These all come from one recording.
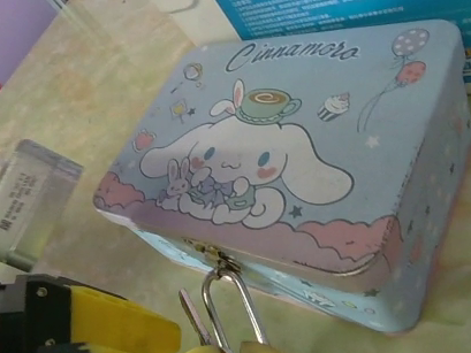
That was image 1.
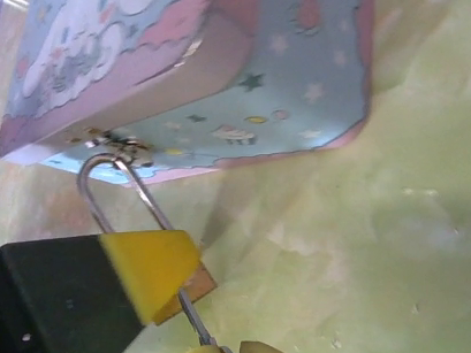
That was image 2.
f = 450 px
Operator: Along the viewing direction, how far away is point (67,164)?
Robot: 8.2 inches
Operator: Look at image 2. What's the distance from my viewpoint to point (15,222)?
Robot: 16.5 inches
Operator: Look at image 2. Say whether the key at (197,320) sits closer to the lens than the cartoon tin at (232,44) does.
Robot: no
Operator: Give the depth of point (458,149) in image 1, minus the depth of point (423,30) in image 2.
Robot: 2.5 inches
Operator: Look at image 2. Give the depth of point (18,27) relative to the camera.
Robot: 24.2 inches
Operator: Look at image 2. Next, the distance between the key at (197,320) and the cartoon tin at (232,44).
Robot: 4.1 inches
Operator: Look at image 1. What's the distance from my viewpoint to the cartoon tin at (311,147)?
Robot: 7.8 inches
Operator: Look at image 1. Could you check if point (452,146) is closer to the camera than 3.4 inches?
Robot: no
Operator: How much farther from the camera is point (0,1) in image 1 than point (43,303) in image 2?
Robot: 25.0 inches
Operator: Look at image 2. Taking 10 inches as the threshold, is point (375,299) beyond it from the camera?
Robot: no
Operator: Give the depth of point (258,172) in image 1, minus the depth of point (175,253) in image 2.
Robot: 1.5 inches
